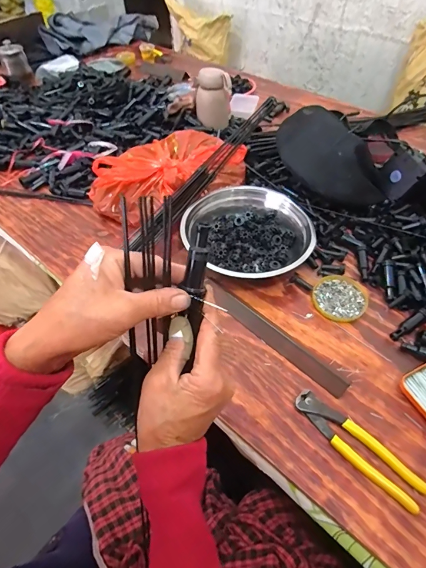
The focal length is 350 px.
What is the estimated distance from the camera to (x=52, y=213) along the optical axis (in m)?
0.717

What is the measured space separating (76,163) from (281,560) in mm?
814

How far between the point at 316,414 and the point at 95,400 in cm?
97.8

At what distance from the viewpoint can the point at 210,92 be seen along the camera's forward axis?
83.1 centimetres

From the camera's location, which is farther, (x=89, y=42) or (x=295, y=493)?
(x=89, y=42)

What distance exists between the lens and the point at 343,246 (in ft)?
2.075

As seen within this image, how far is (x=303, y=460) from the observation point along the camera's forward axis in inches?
16.54

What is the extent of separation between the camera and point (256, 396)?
0.467 m

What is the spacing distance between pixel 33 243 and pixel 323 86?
178.8 cm

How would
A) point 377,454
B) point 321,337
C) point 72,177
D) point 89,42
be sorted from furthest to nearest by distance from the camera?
point 89,42 > point 72,177 > point 321,337 > point 377,454

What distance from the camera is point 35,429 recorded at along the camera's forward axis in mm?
1191

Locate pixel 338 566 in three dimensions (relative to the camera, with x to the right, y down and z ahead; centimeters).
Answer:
(17.8, 40.2, 49.5)

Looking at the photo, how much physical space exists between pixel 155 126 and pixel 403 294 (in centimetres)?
68.2

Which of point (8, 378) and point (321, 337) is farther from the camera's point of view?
point (321, 337)

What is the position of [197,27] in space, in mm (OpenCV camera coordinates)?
(-81, -1397, 1895)

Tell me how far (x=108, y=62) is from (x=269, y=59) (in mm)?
1074

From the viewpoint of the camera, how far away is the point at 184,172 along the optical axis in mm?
657

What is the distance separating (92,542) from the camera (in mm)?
479

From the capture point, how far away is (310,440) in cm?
43.6

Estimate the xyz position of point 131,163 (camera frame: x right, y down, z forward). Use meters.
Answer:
(-0.152, -0.225, 0.652)

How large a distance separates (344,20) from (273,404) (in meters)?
1.860

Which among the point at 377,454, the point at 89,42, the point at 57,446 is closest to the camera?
the point at 377,454

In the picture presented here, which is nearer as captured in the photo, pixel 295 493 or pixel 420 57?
pixel 295 493
